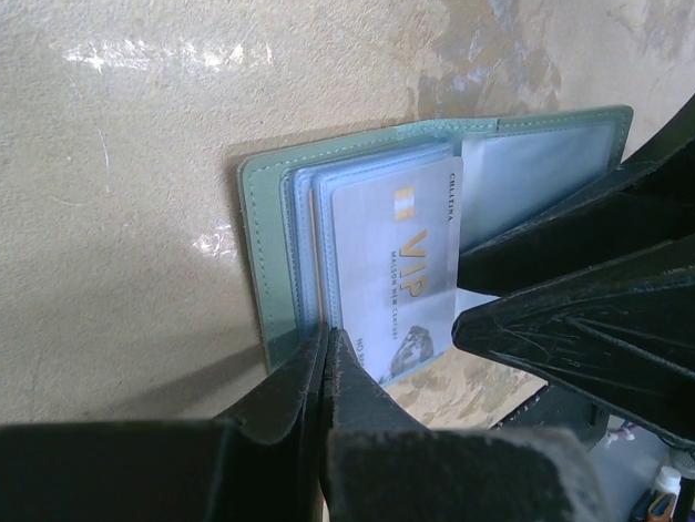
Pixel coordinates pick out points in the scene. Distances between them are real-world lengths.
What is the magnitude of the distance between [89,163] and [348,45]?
8.2 cm

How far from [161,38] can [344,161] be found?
58 millimetres

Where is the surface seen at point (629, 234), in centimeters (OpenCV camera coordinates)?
(10.3, -1.0, 15.5)

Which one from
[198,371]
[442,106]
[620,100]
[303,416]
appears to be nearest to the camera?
[303,416]

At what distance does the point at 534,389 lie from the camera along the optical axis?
0.30m

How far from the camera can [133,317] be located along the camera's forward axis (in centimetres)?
11.7

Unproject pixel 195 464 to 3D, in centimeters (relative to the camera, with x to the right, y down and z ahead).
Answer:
(-1.1, 1.5, 3.1)

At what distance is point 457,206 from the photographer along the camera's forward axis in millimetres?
159

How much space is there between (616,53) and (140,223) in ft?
0.86

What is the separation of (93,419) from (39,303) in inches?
1.47

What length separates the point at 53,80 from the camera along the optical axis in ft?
0.30

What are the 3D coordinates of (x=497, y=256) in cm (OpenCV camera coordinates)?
(5.9, -0.2, 16.9)

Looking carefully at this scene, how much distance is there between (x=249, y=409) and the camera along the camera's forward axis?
7.9 centimetres

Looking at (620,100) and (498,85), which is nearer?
(498,85)

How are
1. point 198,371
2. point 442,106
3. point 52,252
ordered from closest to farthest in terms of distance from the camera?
point 52,252 → point 198,371 → point 442,106

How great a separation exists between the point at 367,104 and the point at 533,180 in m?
0.07

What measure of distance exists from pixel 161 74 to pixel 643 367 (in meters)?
0.16

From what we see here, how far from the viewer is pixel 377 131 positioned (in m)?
0.15

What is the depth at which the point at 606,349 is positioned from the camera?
13.4 cm

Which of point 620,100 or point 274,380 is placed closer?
point 274,380

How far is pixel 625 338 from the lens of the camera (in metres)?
0.13

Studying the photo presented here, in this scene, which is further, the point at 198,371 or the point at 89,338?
the point at 198,371

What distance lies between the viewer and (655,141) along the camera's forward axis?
0.15 meters
